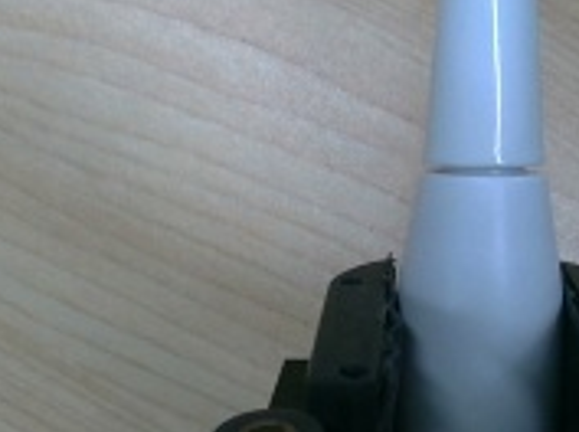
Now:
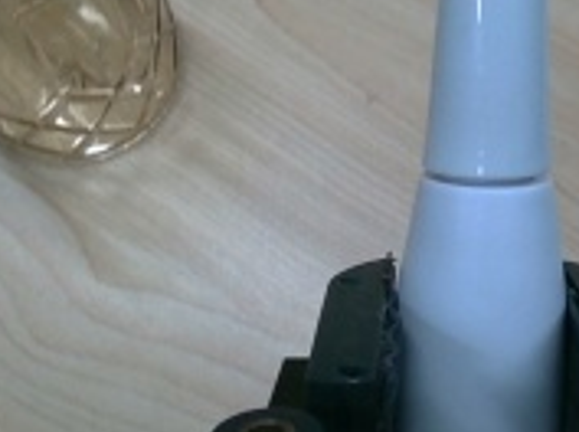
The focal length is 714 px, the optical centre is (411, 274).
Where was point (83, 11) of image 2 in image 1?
out of view
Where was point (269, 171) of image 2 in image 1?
out of view
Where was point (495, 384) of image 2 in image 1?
moved
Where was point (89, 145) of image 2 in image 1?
out of view
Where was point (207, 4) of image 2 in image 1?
out of view
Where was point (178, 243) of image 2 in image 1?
out of view
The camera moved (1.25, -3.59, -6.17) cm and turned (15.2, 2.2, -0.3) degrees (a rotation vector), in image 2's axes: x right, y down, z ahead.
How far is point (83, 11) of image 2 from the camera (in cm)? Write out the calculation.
In image 1: out of view, so can't triangulate
Estimated depth ≈ 17.3 cm
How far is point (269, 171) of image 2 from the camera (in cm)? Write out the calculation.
In image 1: out of view, so can't triangulate
Estimated depth ≈ 22.9 cm
